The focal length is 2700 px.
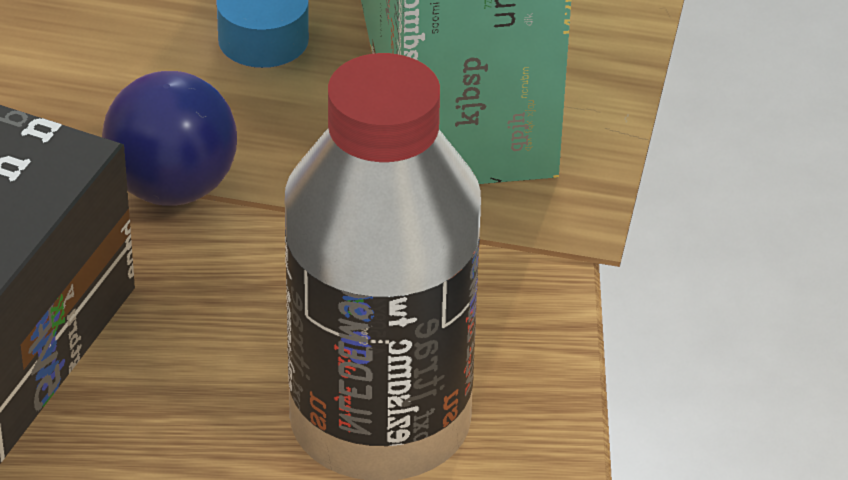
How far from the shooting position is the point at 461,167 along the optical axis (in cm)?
74.0

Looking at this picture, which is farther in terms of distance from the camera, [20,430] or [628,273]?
[628,273]

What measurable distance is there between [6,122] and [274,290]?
100 mm

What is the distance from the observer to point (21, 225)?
773mm

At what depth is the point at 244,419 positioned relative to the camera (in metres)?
0.802

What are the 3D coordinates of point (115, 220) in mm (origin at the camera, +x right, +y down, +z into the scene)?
(-93, -6, 811)

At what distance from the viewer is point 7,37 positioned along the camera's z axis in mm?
928

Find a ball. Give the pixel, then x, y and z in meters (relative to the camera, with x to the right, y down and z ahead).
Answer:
(172, 136), at (-0.078, -0.032, 0.837)

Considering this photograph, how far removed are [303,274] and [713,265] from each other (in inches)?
48.44

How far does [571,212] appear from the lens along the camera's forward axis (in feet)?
2.848

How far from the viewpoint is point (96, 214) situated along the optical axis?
0.797 metres

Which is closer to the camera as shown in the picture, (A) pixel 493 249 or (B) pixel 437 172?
(B) pixel 437 172

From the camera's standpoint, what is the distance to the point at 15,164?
0.792 metres

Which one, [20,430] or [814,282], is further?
[814,282]

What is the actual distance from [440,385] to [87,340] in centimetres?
11.9

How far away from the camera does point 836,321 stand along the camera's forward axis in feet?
6.265

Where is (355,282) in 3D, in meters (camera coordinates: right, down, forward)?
(-0.019, 0.012, 0.732)

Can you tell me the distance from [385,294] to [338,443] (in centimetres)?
6.4
